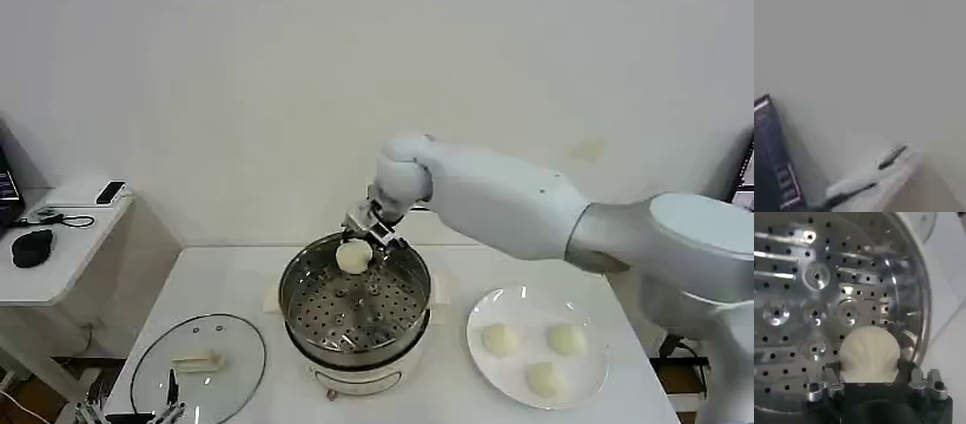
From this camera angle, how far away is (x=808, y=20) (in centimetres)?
82.7

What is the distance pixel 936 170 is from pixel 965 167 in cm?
5.8

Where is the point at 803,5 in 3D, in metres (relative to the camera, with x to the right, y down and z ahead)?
(-0.098, -0.186, 0.825)

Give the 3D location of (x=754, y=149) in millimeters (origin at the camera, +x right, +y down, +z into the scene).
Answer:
(-209, 91, 921)

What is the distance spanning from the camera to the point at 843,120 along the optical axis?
0.850m

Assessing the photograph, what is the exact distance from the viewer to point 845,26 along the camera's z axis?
31.31 inches

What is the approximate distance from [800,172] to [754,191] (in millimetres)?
98

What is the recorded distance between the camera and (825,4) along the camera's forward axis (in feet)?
2.634

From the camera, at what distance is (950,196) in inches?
31.02

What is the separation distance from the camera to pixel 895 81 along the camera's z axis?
0.778 m

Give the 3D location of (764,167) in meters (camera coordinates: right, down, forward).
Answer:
(-0.188, 0.129, 0.909)

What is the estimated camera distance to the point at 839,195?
75.5 cm

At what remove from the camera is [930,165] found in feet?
2.593

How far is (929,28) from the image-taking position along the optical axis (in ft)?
2.373

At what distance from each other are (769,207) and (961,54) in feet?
1.660
